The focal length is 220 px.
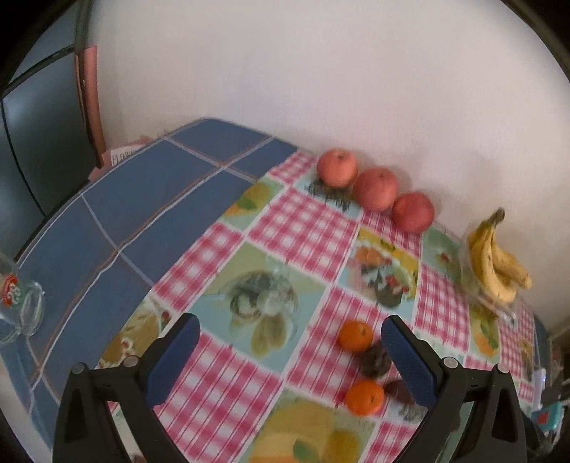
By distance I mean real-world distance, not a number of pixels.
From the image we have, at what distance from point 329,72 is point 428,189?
29.5 centimetres

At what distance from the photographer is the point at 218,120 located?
1.510 ft

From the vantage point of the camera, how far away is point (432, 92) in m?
0.237

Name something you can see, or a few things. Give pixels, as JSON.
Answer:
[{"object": "glass mug", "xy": [20, 310]}]

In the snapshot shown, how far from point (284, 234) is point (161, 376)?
0.235 metres

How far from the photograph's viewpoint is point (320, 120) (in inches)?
14.82

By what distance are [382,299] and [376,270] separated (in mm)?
42

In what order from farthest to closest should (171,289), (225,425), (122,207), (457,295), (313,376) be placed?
(457,295)
(122,207)
(171,289)
(313,376)
(225,425)

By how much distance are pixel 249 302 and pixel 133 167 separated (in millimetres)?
339

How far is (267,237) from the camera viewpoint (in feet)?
0.908

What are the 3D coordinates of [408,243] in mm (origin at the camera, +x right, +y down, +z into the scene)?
(203, -13, 332)

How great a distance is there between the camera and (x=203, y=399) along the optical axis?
0.159 meters

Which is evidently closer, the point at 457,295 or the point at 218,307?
the point at 218,307

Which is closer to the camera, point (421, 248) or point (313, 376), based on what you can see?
point (313, 376)

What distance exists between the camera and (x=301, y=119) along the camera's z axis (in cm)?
39.0

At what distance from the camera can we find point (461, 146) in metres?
0.269

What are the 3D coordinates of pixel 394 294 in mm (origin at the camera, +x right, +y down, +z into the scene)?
(139, 57, 262)

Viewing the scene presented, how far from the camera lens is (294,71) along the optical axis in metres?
0.322
